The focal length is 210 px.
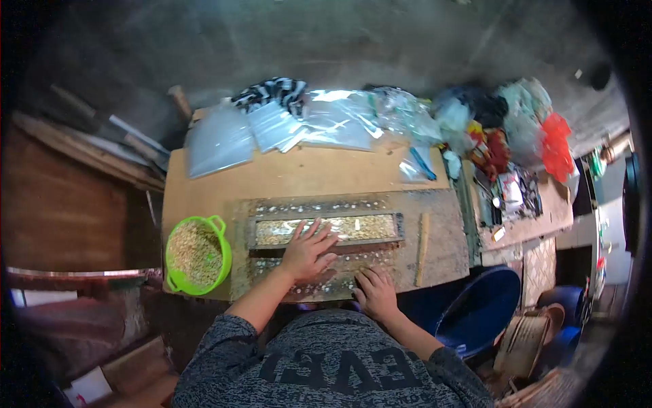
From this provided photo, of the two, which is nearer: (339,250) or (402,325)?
(402,325)

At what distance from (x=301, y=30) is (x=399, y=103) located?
47.4 cm

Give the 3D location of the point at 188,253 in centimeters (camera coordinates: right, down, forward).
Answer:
(-39.4, 15.0, 52.5)

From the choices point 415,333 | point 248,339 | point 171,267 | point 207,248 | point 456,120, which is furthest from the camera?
point 456,120

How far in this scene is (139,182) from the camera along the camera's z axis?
995 millimetres

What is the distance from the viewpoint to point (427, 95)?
69.2 centimetres

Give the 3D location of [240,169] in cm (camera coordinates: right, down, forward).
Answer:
(-25.4, -11.0, 63.7)

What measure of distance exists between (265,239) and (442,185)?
61.7 centimetres

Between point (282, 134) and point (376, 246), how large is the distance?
46.1 centimetres

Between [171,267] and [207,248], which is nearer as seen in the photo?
[171,267]

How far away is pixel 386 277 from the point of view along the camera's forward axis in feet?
1.626

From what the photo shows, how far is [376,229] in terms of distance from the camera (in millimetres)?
538

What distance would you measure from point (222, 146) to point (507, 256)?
119.1cm

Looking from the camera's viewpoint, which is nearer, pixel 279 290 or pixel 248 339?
pixel 248 339

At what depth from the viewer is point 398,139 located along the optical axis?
2.174 feet

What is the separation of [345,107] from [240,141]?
387mm

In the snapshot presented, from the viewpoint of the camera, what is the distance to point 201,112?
2.260ft

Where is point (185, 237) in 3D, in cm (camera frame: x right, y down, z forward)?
(-39.1, 10.0, 51.5)

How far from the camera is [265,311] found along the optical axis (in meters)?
0.383

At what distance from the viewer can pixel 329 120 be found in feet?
2.206

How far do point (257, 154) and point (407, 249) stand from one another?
21.76 inches

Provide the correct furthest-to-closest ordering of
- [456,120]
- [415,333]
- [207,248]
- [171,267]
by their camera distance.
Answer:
[456,120], [207,248], [171,267], [415,333]

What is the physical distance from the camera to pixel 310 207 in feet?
1.955
